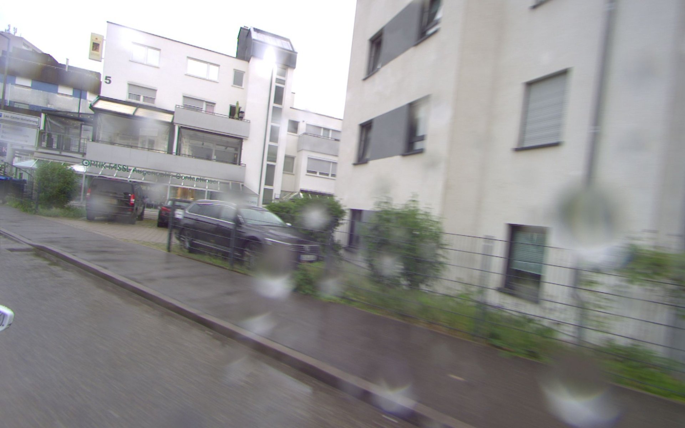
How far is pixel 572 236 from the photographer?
6087 mm

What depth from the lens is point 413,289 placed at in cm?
605

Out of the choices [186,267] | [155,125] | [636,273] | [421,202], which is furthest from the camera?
[155,125]

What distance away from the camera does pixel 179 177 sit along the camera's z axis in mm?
26483

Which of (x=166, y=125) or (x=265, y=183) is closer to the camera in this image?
(x=166, y=125)

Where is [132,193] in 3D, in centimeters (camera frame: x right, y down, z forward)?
(-959, -133, 1593)

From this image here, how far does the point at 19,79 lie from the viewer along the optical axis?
138 feet

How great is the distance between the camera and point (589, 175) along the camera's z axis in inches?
227

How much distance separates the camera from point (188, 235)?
9.48 metres

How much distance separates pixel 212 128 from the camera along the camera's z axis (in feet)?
88.3

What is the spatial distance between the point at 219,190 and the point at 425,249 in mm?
23116

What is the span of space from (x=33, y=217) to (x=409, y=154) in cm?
1501

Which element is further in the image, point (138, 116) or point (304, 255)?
point (138, 116)

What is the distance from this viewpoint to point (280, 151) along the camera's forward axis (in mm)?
29441

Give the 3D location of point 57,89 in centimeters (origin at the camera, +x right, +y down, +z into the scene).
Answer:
(-3541, -1599, 4360)

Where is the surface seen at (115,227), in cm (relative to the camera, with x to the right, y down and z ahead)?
(-992, 16, 1528)

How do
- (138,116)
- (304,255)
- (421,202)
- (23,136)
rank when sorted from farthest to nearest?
(138,116), (23,136), (421,202), (304,255)

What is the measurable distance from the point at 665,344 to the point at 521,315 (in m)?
2.07

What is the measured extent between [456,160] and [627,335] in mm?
4265

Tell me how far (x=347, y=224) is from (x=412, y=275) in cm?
641

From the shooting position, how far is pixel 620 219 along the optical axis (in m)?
5.44

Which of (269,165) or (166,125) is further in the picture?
(269,165)

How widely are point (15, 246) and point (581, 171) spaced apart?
12.0 metres
